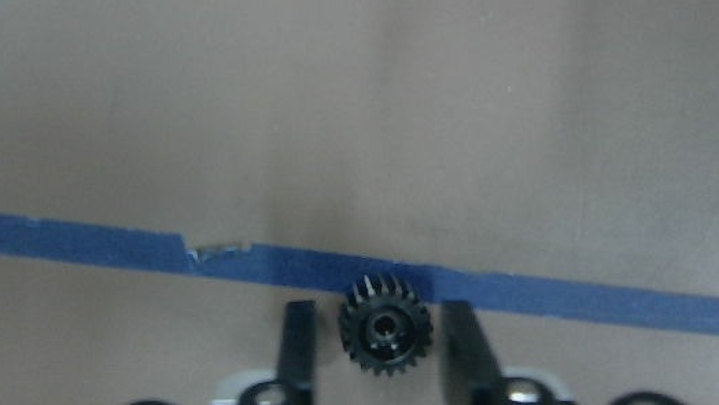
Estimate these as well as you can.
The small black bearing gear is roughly 0.02 m across.
